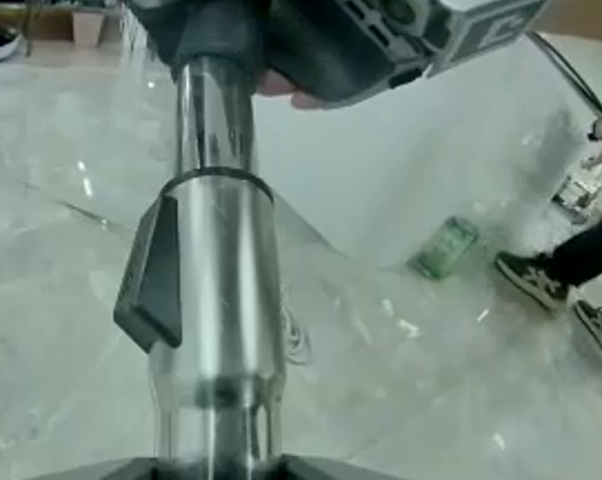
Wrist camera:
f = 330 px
Where in the image do you see the wand, and how far from the camera (in inches)? -> (223, 290), 4.0 inches
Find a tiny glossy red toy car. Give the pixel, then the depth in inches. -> not in frame
